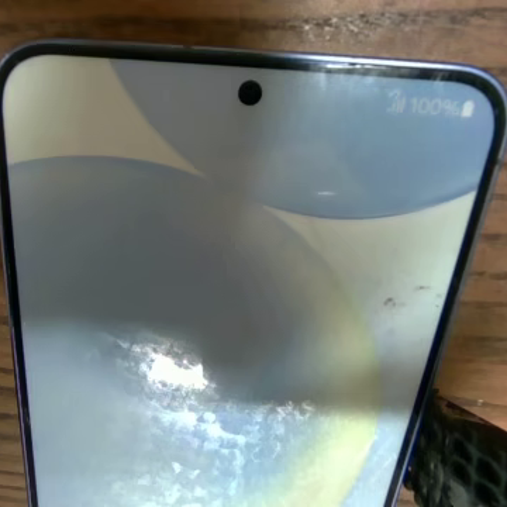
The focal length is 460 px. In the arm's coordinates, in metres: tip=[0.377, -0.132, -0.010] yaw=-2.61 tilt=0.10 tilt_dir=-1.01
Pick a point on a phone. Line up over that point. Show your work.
Phone: at (245, 189)
Where the gripper would land: (190, 416)
Offset right in the image ≈ 0.009 m
Offset up in the image ≈ 0.049 m
Image right, in the arm's axes = (cos(yaw), sin(yaw)) = (cos(-2.61), sin(-2.61)) = (-0.862, -0.507)
Image up, in the arm's axes = (-sin(yaw), cos(yaw)) = (0.507, -0.862)
Move = offset right × image right + offset up × image up = 0.009 × (-0.862, -0.507) + 0.049 × (0.507, -0.862) = (0.017, -0.047) m
Goal = tip + move = (0.377, -0.132) + (0.017, -0.047) = (0.394, -0.179) m
Distance to move = √(0.017² + (-0.047)²) = 0.050 m
Lined up before moving (within 0.02 m)? 0.050 ≥ 0.02, so no
